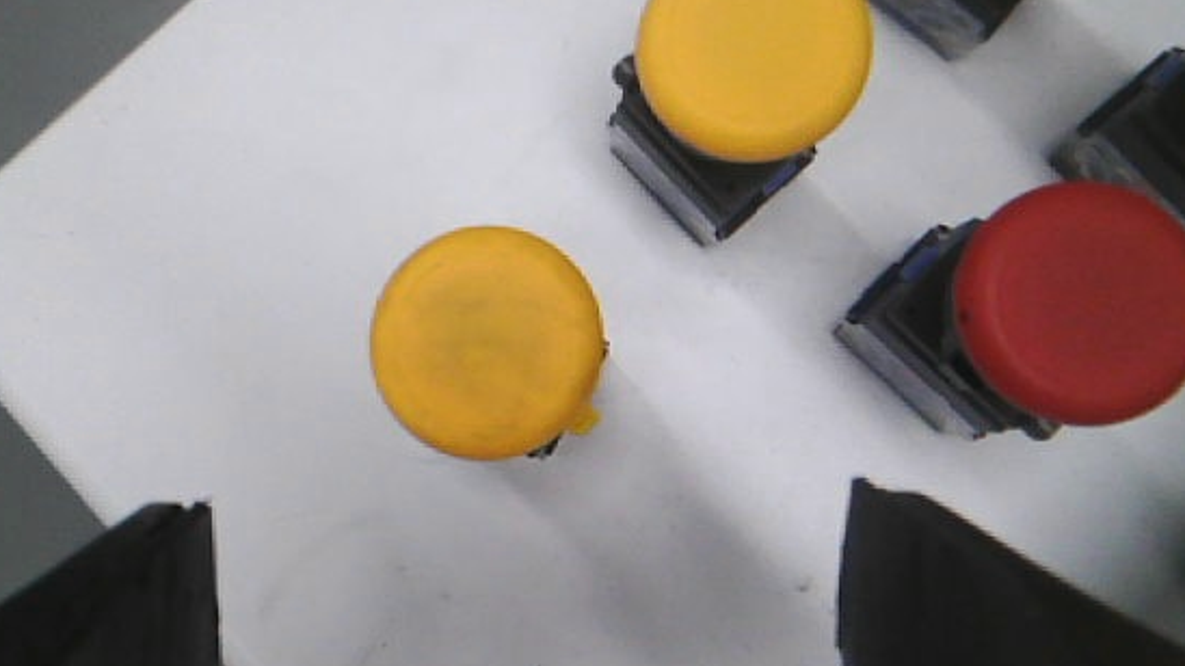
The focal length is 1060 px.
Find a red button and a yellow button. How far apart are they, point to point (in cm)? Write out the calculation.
Red button: at (1082, 284), depth ≈ 16.6 cm
Yellow button: at (755, 40), depth ≈ 17.2 cm
Gap in the image plane ≈ 6.3 cm
Depth gap = 17.2 - 16.6 = 0.6 cm
Distance = √(gap in the image plane² + depth gap²) = √(6.3² + 0.6²) = 6.3 cm
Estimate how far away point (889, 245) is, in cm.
24.3
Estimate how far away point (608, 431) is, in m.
0.241
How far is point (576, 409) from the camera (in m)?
0.171
